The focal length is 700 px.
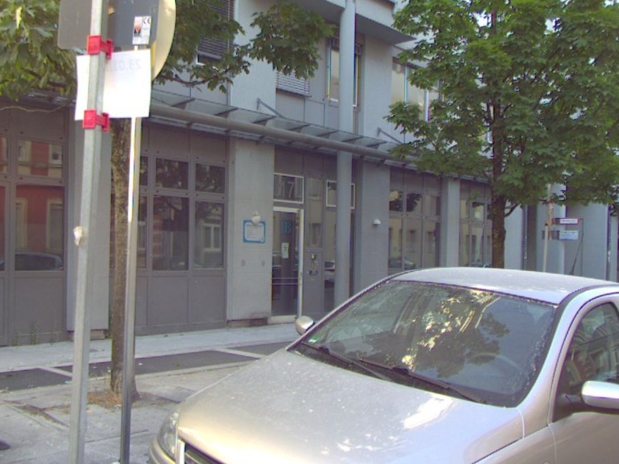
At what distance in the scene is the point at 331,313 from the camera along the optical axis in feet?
13.5

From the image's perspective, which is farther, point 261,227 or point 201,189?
point 261,227

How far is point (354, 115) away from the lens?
1606 cm

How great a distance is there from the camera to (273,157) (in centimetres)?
1371

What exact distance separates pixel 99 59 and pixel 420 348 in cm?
302

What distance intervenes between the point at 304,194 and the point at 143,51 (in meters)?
12.4

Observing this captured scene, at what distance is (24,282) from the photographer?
31.9 ft

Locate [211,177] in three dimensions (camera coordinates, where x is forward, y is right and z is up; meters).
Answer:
(13.43, -1.89, 1.01)

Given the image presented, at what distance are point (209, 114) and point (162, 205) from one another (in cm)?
400

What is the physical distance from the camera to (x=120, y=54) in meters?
2.33

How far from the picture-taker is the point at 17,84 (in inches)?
211

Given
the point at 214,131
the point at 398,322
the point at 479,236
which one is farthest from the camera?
the point at 479,236

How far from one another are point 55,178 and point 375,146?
21.9 feet

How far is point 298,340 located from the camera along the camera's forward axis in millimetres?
3919

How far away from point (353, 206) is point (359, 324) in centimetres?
1215

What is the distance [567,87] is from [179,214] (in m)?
7.31

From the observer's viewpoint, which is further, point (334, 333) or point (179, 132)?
point (179, 132)

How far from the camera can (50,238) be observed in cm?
1012

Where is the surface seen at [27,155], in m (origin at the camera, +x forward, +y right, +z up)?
(14.93, -6.23, 1.65)

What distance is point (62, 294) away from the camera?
10242mm

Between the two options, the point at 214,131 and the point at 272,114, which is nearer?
the point at 272,114

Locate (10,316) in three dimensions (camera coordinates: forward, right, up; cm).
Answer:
(956, -429, -116)

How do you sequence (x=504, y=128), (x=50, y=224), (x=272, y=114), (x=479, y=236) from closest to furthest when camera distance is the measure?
1. (x=50, y=224)
2. (x=504, y=128)
3. (x=272, y=114)
4. (x=479, y=236)
